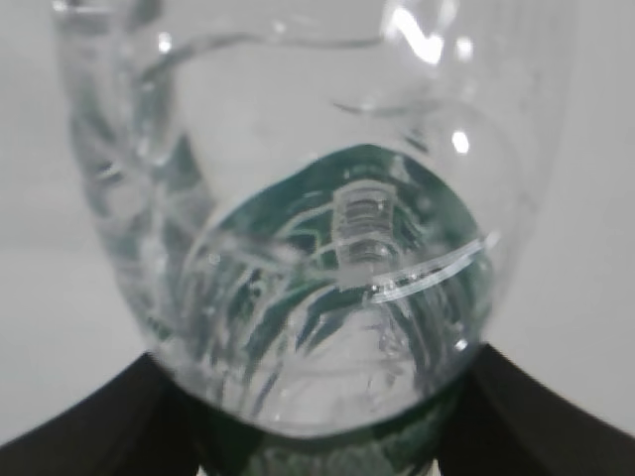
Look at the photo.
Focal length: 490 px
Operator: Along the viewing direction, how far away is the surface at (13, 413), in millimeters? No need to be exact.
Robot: 278mm.
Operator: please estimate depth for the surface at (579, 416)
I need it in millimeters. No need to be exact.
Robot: 73mm.
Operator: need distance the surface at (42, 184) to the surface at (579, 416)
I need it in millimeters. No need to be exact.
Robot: 251mm.
